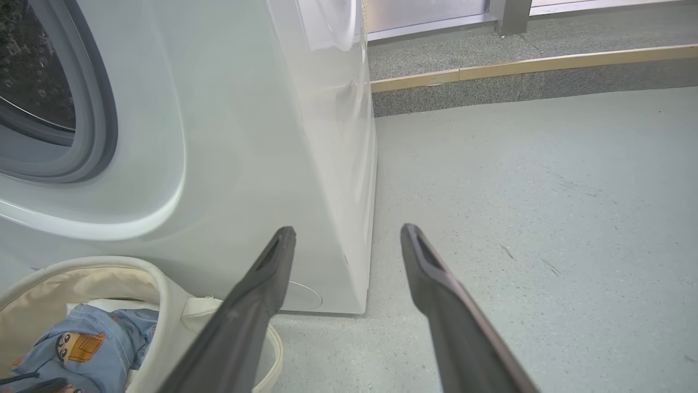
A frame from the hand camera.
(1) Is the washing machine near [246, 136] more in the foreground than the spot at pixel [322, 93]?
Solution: yes
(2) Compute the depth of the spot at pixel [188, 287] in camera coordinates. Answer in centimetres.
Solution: Somewhere near 39.6 cm.
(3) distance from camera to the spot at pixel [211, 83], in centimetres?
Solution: The depth is 16.4 cm.
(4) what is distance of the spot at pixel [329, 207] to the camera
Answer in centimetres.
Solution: Looks like 23.9 cm.
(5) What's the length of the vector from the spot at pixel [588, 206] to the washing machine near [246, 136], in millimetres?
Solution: My estimate is 621 mm.
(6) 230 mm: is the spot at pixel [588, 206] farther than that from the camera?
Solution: yes
